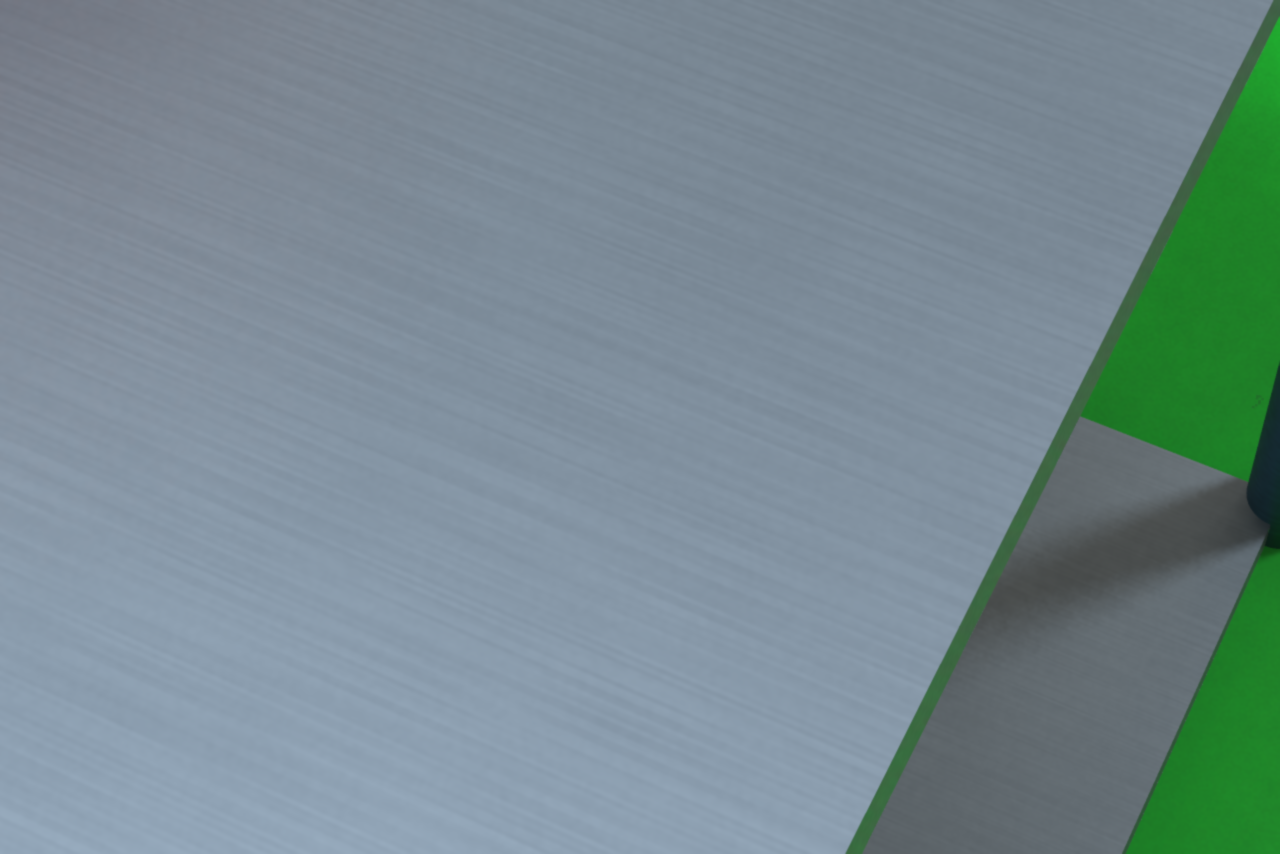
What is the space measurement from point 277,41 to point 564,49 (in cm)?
2.6

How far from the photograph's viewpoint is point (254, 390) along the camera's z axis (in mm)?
258

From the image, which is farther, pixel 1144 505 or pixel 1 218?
pixel 1144 505

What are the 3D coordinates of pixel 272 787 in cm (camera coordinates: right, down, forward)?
(-2.8, 2.8, 23.8)

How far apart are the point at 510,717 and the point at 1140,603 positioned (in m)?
0.288

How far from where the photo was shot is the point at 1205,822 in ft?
1.642

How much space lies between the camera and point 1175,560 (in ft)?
1.699

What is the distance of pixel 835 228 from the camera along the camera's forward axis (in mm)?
264

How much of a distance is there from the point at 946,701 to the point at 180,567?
27.3 centimetres

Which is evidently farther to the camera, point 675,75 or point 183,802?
point 675,75

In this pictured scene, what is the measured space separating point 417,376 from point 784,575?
0.036 meters

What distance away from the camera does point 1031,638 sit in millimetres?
511

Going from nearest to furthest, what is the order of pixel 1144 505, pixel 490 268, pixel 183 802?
1. pixel 183 802
2. pixel 490 268
3. pixel 1144 505

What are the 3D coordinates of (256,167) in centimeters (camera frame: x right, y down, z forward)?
(-3.3, -2.3, 27.0)

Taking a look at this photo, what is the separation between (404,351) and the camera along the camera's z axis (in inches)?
10.20

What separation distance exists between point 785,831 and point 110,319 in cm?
7.4

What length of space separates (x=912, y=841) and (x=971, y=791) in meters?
0.013

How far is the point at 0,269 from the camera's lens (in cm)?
26.5

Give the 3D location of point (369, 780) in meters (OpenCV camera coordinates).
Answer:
(-0.021, 0.027, 0.238)

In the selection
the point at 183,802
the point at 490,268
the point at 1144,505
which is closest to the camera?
the point at 183,802

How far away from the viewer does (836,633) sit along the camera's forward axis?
0.800ft

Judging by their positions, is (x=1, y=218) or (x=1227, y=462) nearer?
(x=1, y=218)

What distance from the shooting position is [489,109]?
27.2 centimetres
